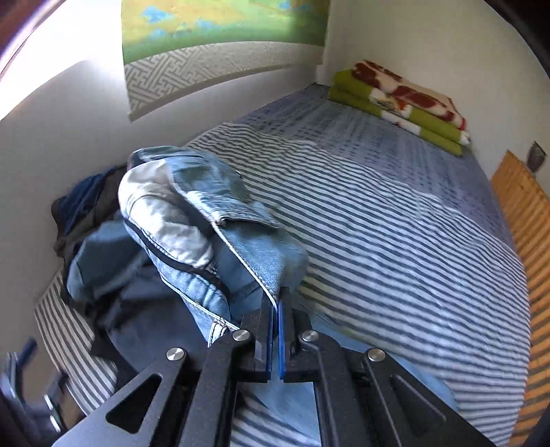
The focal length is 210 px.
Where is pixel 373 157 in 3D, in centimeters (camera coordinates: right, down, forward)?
(34.2, -28.9, 64.8)

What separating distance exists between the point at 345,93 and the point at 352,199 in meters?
0.91

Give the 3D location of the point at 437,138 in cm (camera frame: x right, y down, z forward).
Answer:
(90.4, -56.3, 82.3)

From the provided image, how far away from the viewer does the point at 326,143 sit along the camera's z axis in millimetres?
674

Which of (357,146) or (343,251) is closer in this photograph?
(343,251)

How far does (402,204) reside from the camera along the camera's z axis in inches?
19.83

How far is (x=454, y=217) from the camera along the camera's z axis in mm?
493

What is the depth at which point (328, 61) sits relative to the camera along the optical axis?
113.6 cm

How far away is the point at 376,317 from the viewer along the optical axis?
324 mm

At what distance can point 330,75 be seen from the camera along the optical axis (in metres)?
1.23

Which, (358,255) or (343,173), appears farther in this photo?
(343,173)

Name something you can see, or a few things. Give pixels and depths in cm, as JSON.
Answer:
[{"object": "striped bed", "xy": [395, 248], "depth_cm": 41.3}]

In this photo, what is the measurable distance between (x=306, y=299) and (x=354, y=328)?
98mm

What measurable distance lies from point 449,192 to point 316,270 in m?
0.66

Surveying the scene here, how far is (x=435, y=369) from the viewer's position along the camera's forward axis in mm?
252

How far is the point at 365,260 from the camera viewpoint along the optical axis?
39.2cm

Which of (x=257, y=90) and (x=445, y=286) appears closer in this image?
(x=445, y=286)

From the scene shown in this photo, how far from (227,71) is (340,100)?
0.78 meters
